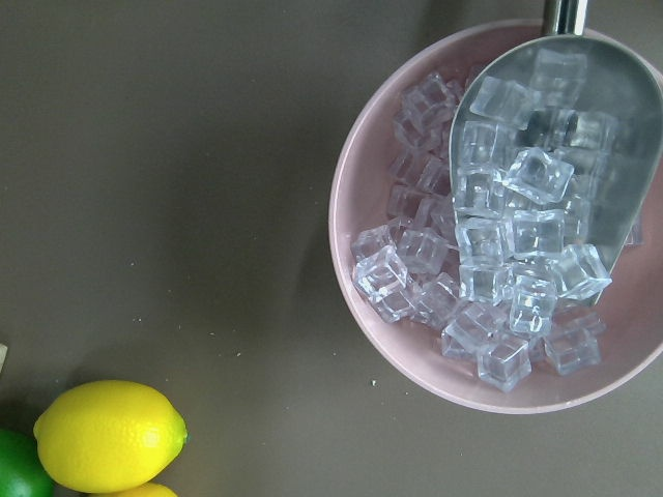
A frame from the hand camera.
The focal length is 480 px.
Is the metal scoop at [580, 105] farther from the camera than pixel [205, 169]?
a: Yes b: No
b
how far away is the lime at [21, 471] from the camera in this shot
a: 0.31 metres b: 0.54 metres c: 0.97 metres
a
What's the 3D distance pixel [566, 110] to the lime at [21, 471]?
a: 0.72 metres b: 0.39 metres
b
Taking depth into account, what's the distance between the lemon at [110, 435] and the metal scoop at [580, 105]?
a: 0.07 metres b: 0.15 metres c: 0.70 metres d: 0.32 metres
d
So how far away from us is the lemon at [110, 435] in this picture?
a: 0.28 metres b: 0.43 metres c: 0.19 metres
a
